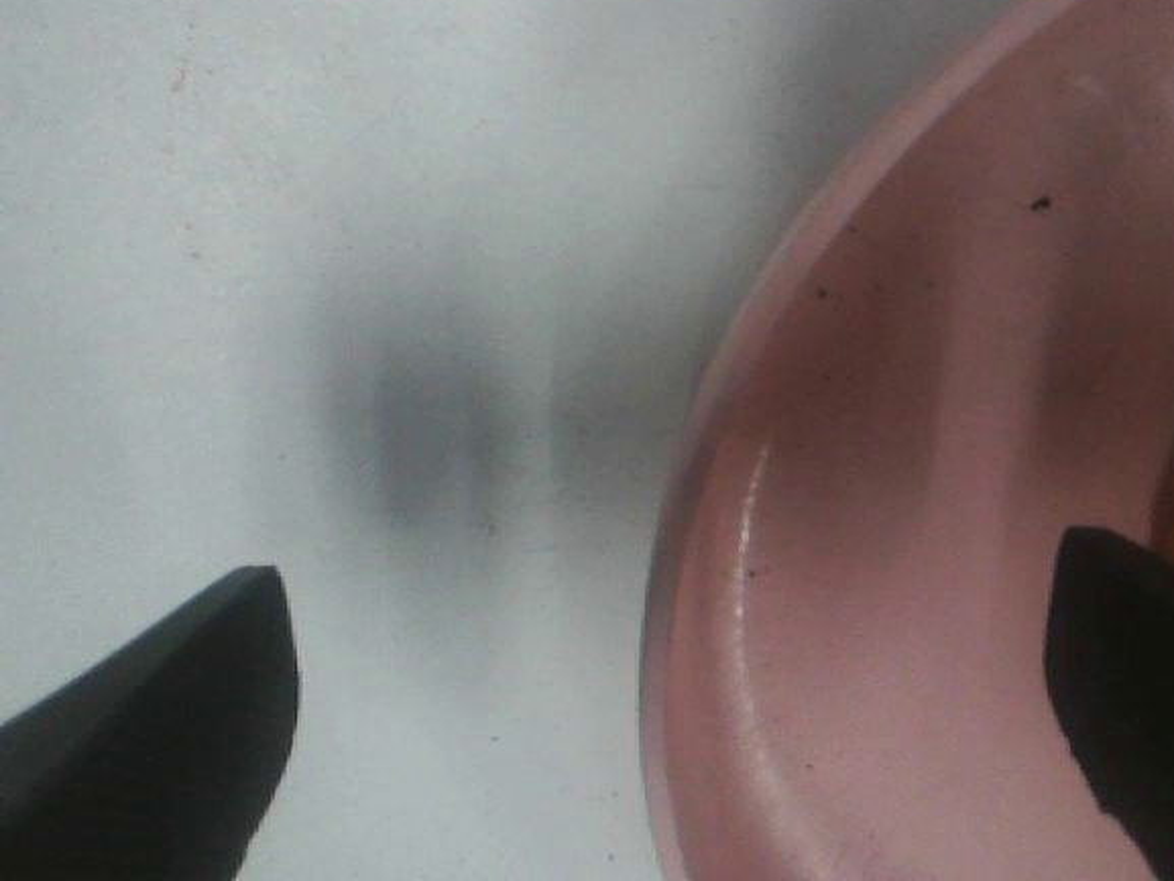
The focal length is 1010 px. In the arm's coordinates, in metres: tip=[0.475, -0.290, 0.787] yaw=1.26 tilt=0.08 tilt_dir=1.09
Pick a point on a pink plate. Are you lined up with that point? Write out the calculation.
Pink plate: at (1024, 312)
Where the gripper would land: (629, 478)
Error right in the image ≈ 0.052 m
Error up in the image ≈ 0.029 m
Image right, in the arm's axes = (cos(yaw), sin(yaw)) = (cos(1.26), sin(1.26)) = (0.306, 0.952)
Image up, in the arm's axes = (-sin(yaw), cos(yaw)) = (-0.952, 0.306)
Move = error right × image right + error up × image up = 0.052 × (0.306, 0.952) + 0.029 × (-0.952, 0.306) = (-0.012, 0.058) m
Goal = tip + move = (0.475, -0.290) + (-0.012, 0.058) = (0.463, -0.232) m
Length of the move = √((-0.012)² + 0.058²) = 0.059 m
Lined up (within 0.02 m)? 0.059 ≥ 0.02, so no
